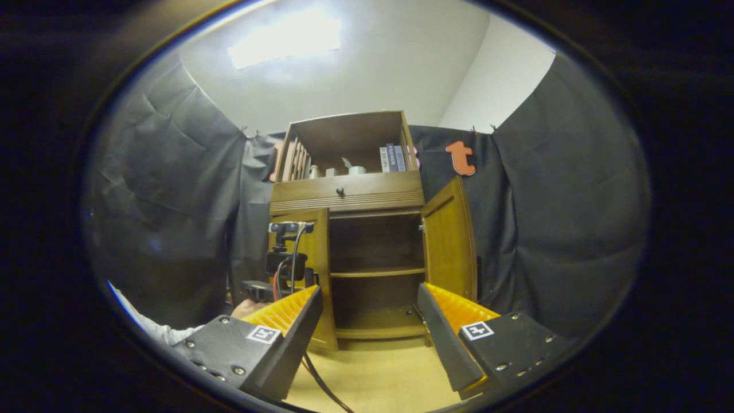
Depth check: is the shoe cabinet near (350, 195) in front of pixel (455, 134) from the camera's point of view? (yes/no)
yes
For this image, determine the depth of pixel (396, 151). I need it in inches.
36.9 inches
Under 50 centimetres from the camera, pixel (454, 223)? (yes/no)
yes
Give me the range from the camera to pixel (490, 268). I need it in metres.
0.827 metres
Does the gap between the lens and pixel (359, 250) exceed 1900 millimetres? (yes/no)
no
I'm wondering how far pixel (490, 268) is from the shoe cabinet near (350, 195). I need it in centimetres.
89.0 centimetres
